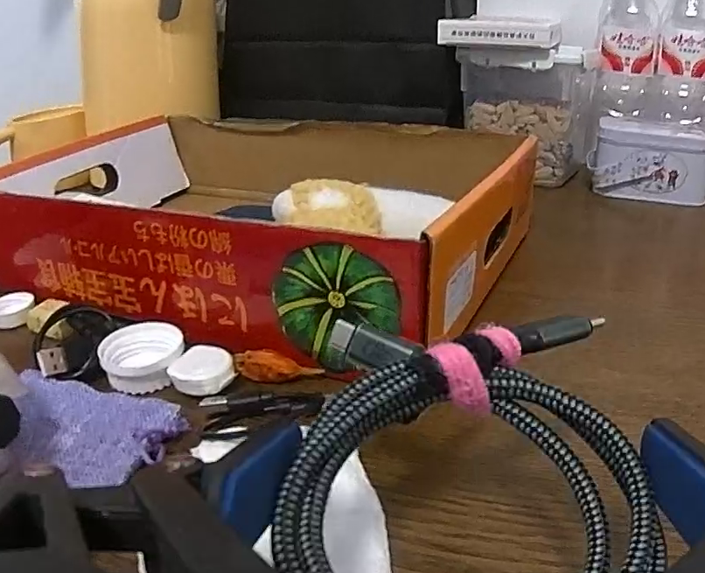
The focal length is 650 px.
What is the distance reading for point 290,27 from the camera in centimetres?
63.4

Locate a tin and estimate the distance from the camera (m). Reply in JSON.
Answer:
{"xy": [652, 169], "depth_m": 0.514}

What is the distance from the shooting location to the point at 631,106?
576mm

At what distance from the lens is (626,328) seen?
0.32 metres

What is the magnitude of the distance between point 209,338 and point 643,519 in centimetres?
23.1

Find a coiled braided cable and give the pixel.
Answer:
[473,405]

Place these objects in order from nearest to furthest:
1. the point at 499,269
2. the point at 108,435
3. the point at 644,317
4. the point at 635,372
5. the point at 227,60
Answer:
the point at 108,435 < the point at 635,372 < the point at 644,317 < the point at 499,269 < the point at 227,60

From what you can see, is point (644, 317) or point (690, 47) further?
point (690, 47)

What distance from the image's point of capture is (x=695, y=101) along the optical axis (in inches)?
21.51

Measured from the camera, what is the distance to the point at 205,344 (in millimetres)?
314

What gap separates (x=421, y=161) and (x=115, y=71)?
1.003 feet

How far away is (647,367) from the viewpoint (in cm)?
28.2

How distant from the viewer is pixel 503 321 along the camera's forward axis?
330 mm

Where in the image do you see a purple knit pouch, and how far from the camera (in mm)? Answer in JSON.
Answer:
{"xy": [97, 422], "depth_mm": 248}

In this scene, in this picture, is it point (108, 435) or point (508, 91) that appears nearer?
point (108, 435)

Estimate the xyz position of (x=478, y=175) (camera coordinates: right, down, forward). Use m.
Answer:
(0.088, -0.079, 0.451)

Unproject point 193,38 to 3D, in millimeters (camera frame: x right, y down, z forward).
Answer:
(-155, -227, 567)

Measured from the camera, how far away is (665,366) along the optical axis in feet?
0.92

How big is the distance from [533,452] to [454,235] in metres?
0.09

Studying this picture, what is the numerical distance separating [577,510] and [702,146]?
41.9 centimetres
